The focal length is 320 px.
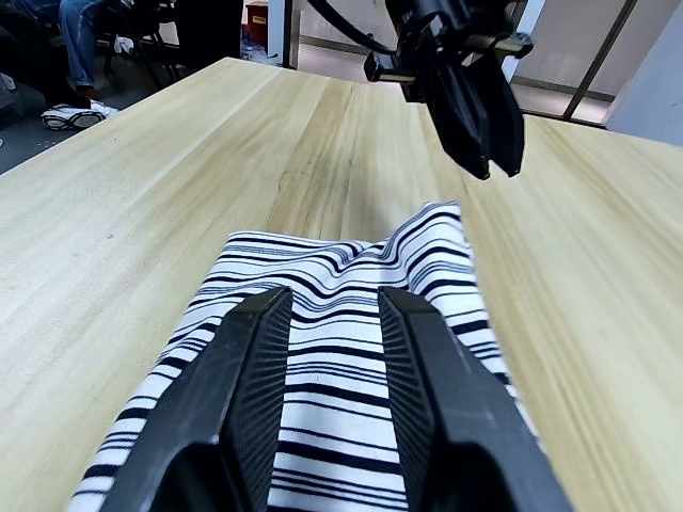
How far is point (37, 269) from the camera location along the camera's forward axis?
0.594 feet

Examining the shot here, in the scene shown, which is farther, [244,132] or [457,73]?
[244,132]

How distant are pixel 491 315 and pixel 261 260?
14.6 centimetres

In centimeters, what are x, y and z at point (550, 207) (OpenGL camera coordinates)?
(21.4, 6.8, -33.0)

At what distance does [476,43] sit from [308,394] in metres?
0.211

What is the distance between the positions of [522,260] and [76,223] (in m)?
0.321

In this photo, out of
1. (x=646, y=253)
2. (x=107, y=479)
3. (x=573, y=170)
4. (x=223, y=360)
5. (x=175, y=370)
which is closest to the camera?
(x=223, y=360)

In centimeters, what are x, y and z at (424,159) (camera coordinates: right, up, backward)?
(9.7, 13.2, -37.3)

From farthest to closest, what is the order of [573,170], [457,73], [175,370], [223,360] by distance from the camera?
[573,170], [457,73], [175,370], [223,360]

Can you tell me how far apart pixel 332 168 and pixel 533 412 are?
264 millimetres

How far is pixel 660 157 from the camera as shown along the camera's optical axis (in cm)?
51.9

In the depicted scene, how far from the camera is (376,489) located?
11.7cm

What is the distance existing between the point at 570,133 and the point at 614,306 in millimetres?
429

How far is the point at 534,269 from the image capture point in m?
0.249

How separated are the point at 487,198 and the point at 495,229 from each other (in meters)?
0.055

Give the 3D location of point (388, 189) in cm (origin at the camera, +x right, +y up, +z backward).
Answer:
(4.7, 8.2, -31.3)

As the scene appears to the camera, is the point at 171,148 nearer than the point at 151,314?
No

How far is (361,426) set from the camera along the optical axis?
0.131 metres

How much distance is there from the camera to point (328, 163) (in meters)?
0.334

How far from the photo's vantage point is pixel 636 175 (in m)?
0.440

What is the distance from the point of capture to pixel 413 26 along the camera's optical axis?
192 millimetres

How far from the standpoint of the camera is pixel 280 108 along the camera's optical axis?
423 mm

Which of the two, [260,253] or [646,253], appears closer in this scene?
[260,253]
